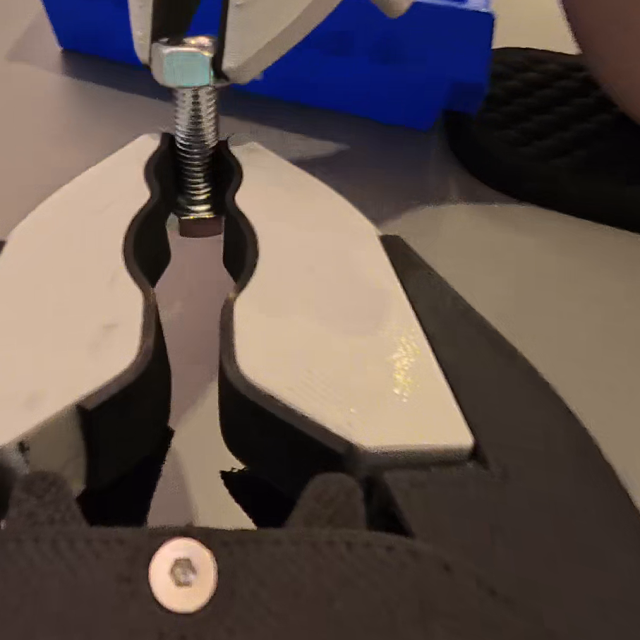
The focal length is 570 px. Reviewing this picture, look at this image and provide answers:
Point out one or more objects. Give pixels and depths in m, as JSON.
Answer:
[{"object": "hex nut", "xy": [182, 64], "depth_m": 0.097}, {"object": "blue bin", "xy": [330, 66], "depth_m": 0.324}, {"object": "silver bolt", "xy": [193, 147], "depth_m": 0.112}, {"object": "black mat", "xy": [586, 147], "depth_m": 0.356}]

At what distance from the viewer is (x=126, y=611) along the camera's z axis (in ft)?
0.174

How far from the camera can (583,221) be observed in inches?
14.07

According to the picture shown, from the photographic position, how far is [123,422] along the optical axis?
2.82 inches

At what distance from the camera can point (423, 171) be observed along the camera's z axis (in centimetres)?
35.6

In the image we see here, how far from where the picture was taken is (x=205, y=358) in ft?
0.940

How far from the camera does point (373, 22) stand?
28.6cm
